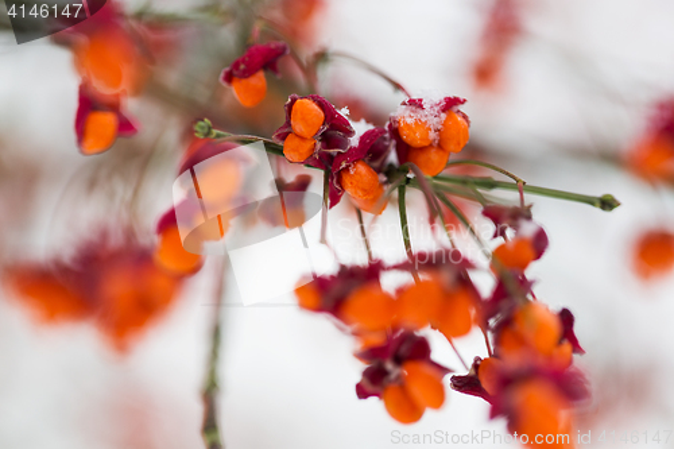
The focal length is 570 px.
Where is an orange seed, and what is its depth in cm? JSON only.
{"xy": [453, 132], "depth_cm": 10.2}
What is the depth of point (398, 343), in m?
0.114
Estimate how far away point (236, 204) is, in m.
0.134
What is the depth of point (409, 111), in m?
0.104
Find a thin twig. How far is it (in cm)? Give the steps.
Location: (406, 229)
Opposite edges: (399, 186), (417, 282)
Apparent size = √((417 − 399)² + (282 − 186)²) = 98 px
Physical size ≈ 1.8 cm
Depth = focal length × physical size ÷ apparent size = 570 × 1.8 ÷ 98 = 10.5 cm
